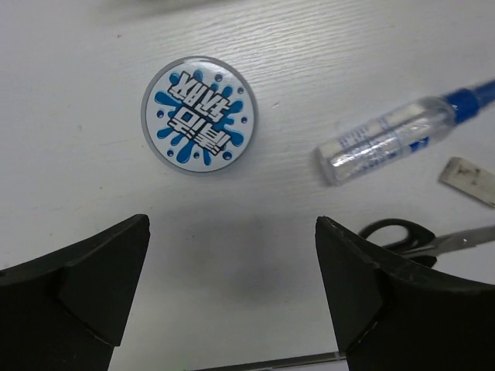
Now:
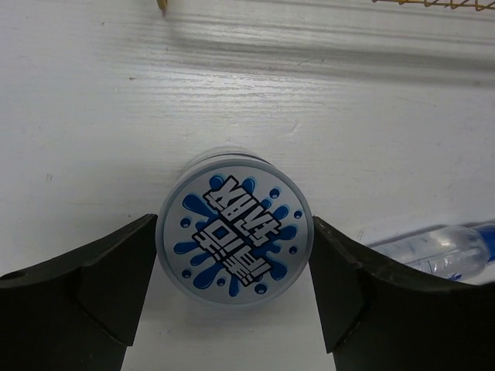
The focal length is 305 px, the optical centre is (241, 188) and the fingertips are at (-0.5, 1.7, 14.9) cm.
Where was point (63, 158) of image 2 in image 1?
[86, 110]
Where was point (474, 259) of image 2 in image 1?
[441, 122]
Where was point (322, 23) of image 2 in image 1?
out of view
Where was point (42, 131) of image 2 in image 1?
[66, 93]
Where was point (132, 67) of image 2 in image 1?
[117, 26]
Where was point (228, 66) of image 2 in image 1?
[191, 6]
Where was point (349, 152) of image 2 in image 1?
[307, 53]
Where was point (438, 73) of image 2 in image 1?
out of view
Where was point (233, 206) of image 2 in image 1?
[191, 94]
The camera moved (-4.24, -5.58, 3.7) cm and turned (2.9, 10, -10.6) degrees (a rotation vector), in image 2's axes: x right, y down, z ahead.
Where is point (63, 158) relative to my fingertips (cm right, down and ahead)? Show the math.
Same point in image 1: (86, 110)
Lens distortion: small
Corrected for the turn = (86, 110) rotated by (-2.9, -10, 10.6) degrees = (33, 84)
Disparity in y = 84 - 158 = -74 px
Pixels from centre = 84 - 188 = -104 px
Depth = (focal length * move down - pixels from centre * move ahead) / disparity = (305 * (-5.58) - (-104) * 3.7) / (-74) = (-1701.9 - (-384.8)) / (-74) = -1317.1 / (-74) = 17.8 cm
Right of the camera = (x - centre x) * depth / focal length = (63 - 241) * 17.8 / 305 = -10.4 cm
Down from the camera = (y - centre y) * depth / focal length = (158 - 188) * 17.8 / 305 = -1.8 cm
From the fingertips = (right, down, depth) - fingertips = (-10.4, -1.8, 17.8) - (-0.5, 1.7, 14.9) = (-9.9, -3.5, 2.9) cm
Would closing now pinch that exact spot? no
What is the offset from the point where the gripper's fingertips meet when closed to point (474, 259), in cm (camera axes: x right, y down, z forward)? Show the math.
Same point in image 1: (441, 122)
Lens distortion: small
Corrected for the turn = (441, 122) rotated by (-2.9, -10, 10.6) degrees = (378, 173)
Disparity in x = 378 - 474 = -96 px
Pixels from centre = 378 - 241 = 137 px
Depth = (focal length * move right - pixels from centre * move ahead) / disparity = (305 * (-4.24) - 137 * 3.7) / (-96) = (-1293.2 - 506.9) / (-96) = -1800.1 / (-96) = 18.8 cm
Right of the camera ≈ 14.6 cm
Down from the camera ≈ 4.4 cm
From the fingertips = (right, down, depth) - fingertips = (14.6, 4.4, 18.8) - (-0.5, 1.7, 14.9) = (15.1, 2.7, 3.9) cm
Would closing now pinch that exact spot? no
